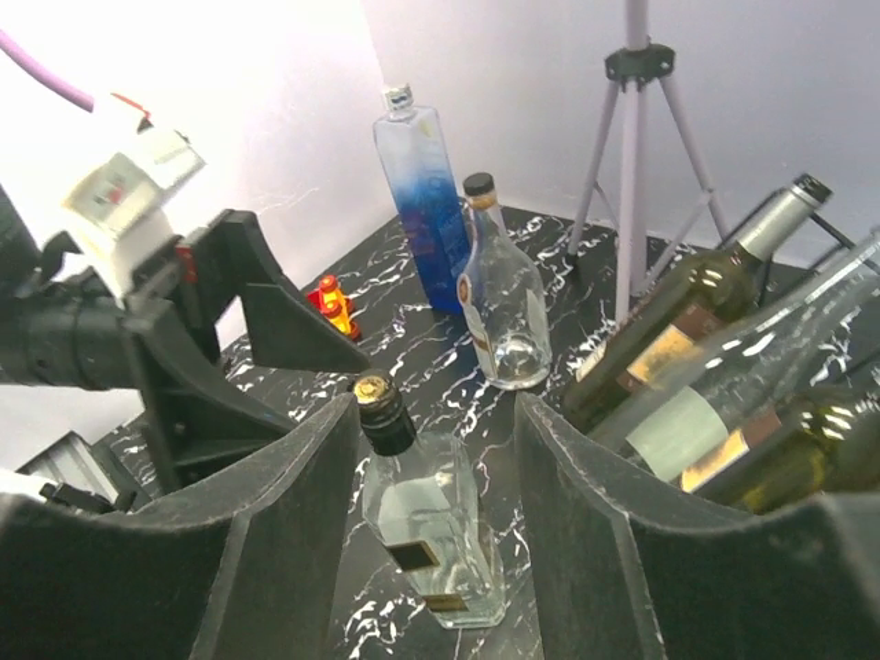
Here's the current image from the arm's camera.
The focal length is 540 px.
Q: Which sits nearest the claw tips: the black cap at 387,422 or the wine bottle at 710,289?
1. the black cap
2. the wine bottle
A: 1
Q: How far left or right should I steer the arm to line up with the small bottle at 422,509? Give it in cm. A rough figure will do.
A: left 1 cm
Q: Forward distance along the approach axis, fingertips to the small bottle at 422,509?
1. 9 cm
2. 4 cm
3. 17 cm
4. 2 cm
A: 2
